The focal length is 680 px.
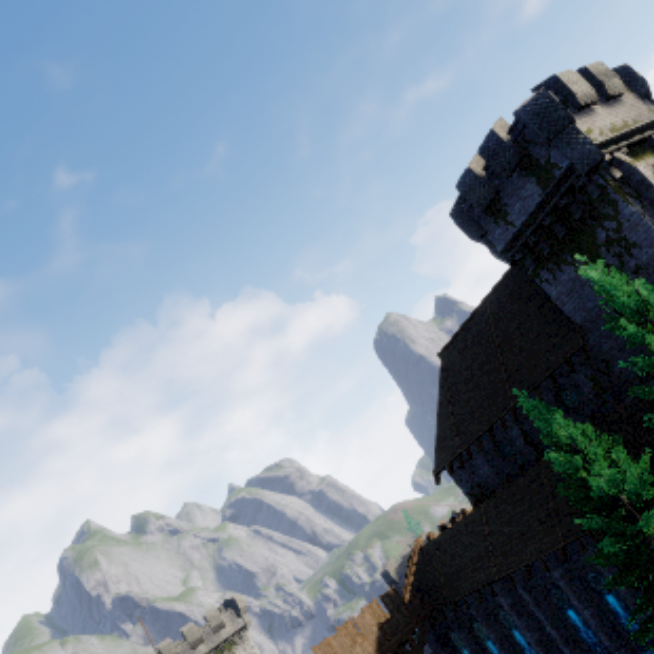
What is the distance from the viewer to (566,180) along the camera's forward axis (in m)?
27.1

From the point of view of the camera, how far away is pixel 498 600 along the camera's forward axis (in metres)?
36.4

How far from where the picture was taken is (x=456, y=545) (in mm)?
39881

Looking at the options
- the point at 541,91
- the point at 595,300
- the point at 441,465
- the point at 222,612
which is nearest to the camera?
the point at 541,91

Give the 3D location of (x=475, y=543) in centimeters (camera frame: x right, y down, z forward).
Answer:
(800, 1157, 3793)

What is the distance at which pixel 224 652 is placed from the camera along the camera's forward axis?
2668 inches

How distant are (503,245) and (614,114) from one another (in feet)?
23.3

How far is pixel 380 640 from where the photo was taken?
129ft

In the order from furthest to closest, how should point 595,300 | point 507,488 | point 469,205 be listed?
1. point 507,488
2. point 469,205
3. point 595,300

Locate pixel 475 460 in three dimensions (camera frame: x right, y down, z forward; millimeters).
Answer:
(8255, 7331, 38734)

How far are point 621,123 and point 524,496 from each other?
18.0 m

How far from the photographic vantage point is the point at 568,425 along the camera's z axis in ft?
80.2

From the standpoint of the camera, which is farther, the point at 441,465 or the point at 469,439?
the point at 441,465

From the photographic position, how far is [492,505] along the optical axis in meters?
36.7

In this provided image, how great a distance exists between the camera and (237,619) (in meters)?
69.4

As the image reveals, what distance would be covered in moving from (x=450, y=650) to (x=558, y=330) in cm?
2290

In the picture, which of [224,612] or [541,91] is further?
[224,612]

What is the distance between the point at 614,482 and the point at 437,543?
2059 cm

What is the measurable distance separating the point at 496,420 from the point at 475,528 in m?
6.69

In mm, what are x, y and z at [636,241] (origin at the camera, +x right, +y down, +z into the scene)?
(11941, -3408, 26350)

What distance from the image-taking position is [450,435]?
4021 centimetres

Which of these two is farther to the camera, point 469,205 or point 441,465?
point 441,465

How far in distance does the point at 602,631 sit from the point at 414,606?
12.2 m
